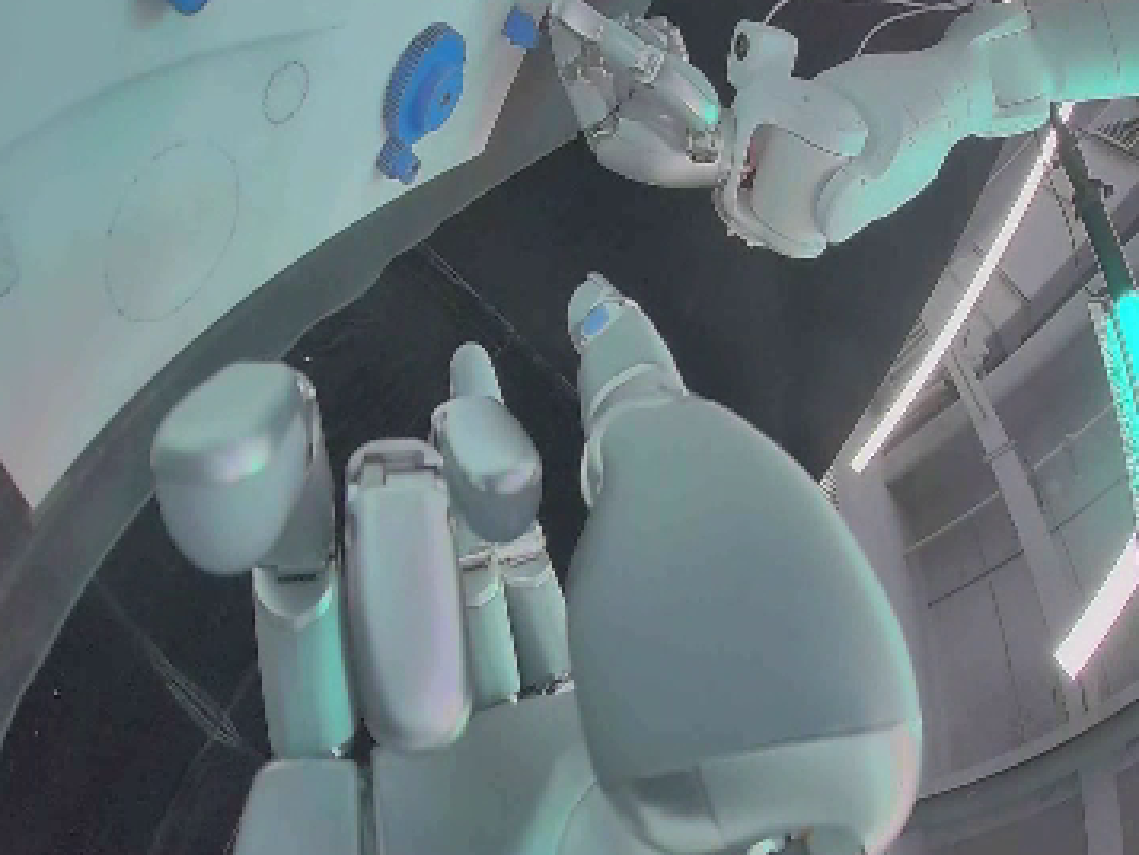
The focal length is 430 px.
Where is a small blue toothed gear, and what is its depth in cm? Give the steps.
Position in the image: (425, 84)
Edge pixels: (383, 170), (453, 30)
Size in the image = sqrt((453 - 383)**2 + (170 - 30)**2) = 157 px
Physical size ~ 7.8 cm
Depth = focal length * physical size / size in the image = 430 * 7.8 / 157 = 21.4 cm
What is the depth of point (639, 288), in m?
1.06
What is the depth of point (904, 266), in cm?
105.0
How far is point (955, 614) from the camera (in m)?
2.00
